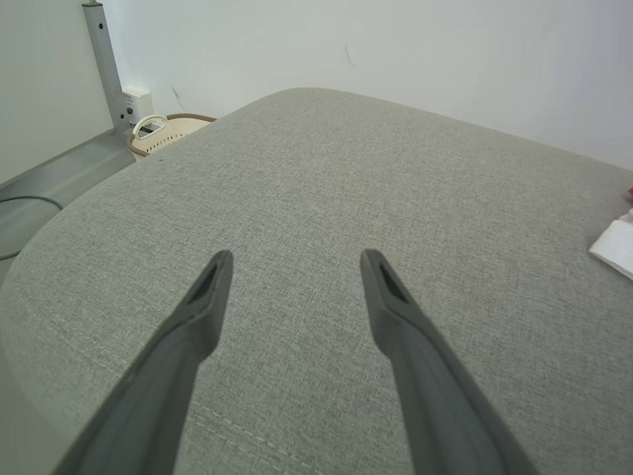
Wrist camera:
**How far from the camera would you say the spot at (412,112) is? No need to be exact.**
Maybe 40 centimetres.

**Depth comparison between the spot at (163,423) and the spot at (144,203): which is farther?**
The more distant is the spot at (144,203).

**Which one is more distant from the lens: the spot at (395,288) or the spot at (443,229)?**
It's the spot at (443,229).

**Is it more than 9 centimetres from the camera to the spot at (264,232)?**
yes

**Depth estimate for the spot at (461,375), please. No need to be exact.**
The camera is 7 centimetres from the spot at (461,375).

